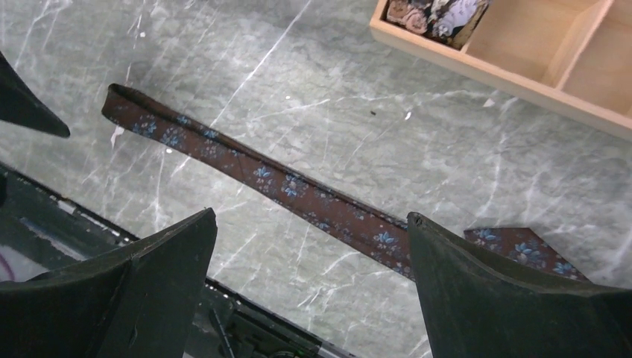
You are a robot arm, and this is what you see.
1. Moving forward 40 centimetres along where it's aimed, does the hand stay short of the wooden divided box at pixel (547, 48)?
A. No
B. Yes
A. No
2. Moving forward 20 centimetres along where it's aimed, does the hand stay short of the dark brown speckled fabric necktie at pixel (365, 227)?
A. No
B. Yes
A. No
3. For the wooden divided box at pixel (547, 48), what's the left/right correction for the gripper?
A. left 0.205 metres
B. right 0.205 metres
B. right 0.205 metres
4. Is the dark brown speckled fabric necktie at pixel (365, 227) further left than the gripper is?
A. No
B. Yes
A. No
